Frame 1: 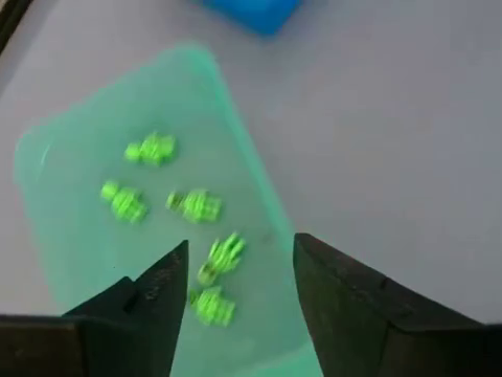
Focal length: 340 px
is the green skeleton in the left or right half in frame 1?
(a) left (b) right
a
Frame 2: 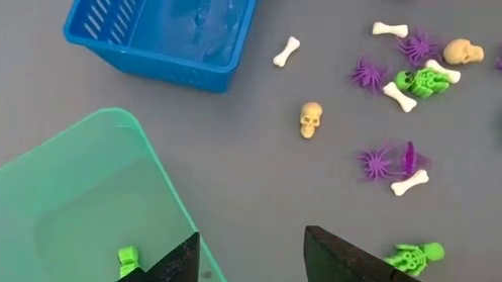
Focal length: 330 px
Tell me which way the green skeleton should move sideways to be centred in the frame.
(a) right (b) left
b
